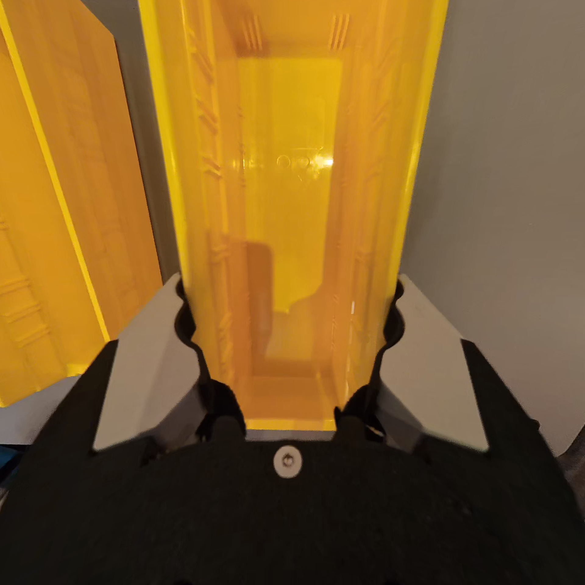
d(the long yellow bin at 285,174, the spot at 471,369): 16.9 centimetres
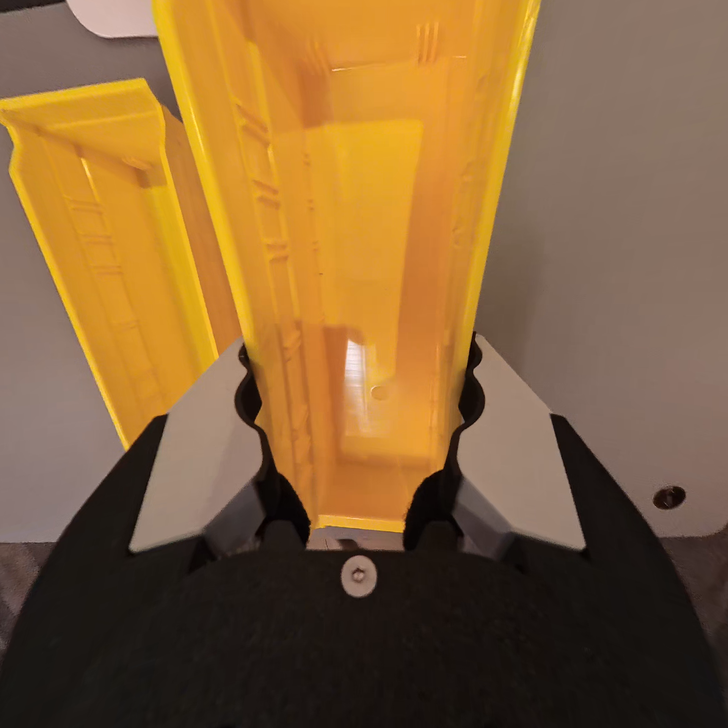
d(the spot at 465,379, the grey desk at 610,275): 27.3 centimetres
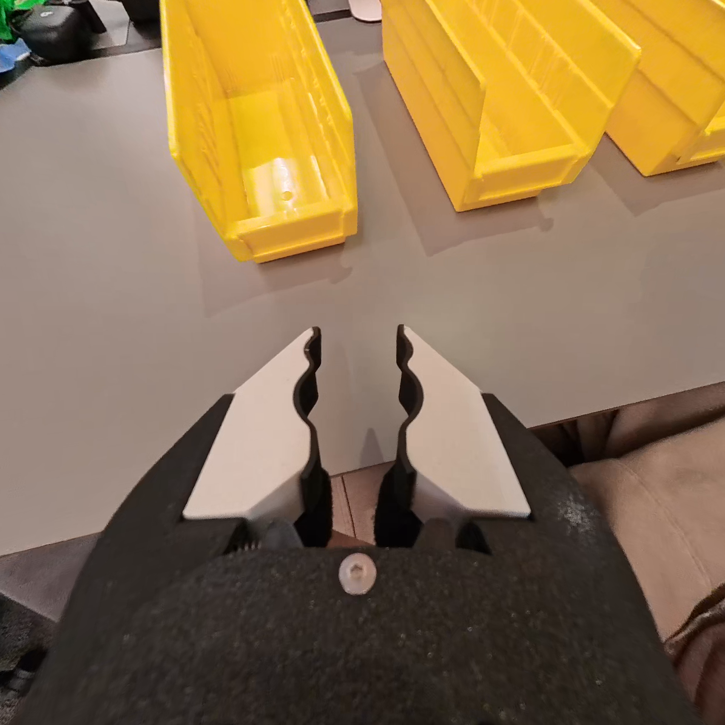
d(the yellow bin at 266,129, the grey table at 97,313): 25.6 centimetres
